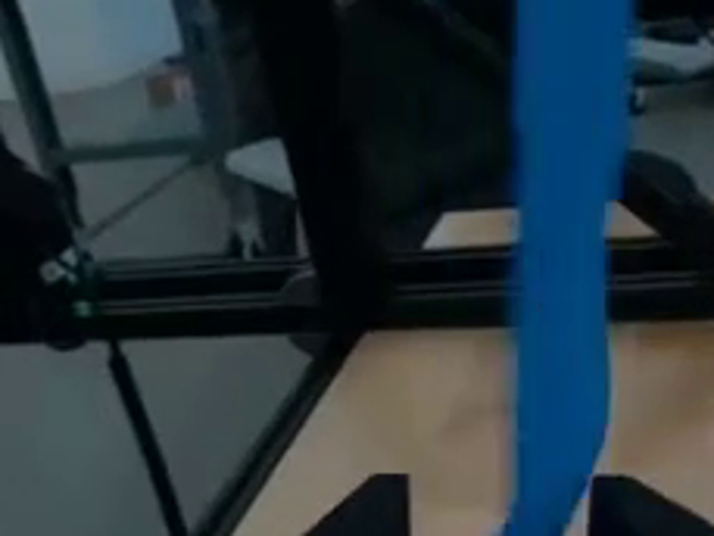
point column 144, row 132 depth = 316.2 centimetres
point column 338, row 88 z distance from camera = 55.7 centimetres
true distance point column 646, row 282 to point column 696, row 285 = 2.8 centimetres
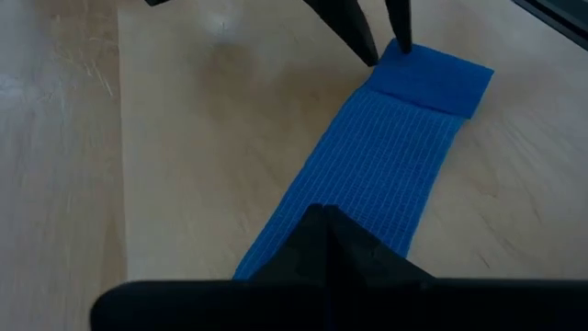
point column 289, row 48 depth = 15.1 centimetres
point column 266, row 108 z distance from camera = 12.5 centimetres
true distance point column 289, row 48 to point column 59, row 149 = 11.2 centimetres
